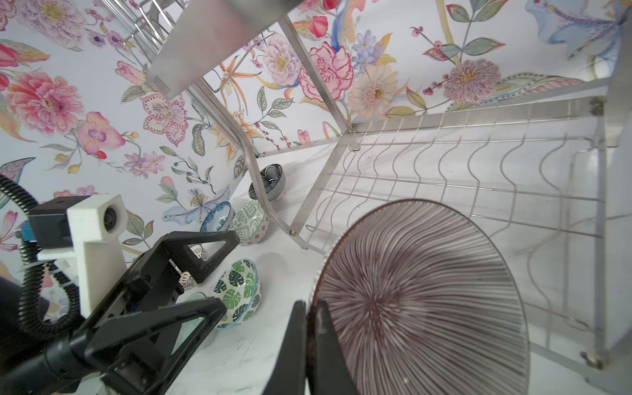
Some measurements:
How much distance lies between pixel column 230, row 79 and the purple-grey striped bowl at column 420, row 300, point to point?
72.9 centimetres
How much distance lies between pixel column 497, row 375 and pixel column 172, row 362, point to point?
20.2 centimetres
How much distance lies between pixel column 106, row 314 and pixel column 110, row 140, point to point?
59.8 centimetres
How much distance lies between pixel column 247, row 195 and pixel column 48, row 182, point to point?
46.1 centimetres
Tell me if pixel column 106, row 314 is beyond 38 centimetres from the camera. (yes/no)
No
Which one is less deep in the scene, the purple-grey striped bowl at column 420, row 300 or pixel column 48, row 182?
The purple-grey striped bowl at column 420, row 300
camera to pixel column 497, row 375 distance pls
10.1 centimetres
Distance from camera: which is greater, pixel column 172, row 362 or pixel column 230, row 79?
Pixel column 230, row 79
